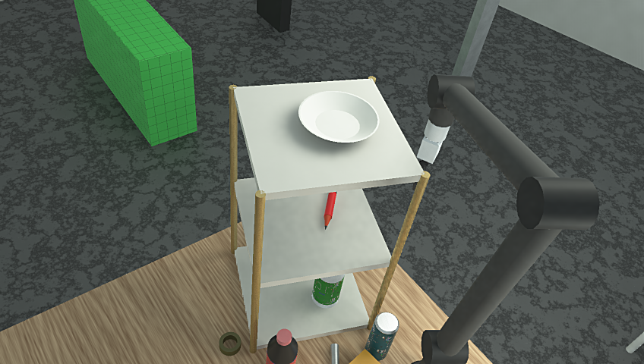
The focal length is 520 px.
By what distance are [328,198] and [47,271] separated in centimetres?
146.5

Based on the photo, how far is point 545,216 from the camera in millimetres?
643

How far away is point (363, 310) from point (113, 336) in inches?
22.66

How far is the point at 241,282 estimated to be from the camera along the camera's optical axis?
1288mm

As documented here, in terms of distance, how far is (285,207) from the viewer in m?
1.14

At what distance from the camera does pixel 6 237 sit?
2.16 metres

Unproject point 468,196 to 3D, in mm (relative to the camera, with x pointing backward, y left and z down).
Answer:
(-2638, -735, 74)

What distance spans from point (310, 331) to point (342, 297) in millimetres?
125

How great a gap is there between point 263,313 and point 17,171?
175.7 centimetres

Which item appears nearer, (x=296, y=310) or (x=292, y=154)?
(x=292, y=154)

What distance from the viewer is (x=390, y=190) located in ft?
8.54

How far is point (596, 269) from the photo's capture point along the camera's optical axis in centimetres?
240.4

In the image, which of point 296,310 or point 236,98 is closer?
point 236,98

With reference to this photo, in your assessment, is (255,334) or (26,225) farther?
(26,225)

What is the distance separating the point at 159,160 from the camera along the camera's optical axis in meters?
2.56

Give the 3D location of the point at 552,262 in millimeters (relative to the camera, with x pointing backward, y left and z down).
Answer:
(-2405, -1056, 367)

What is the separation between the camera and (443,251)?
2374mm
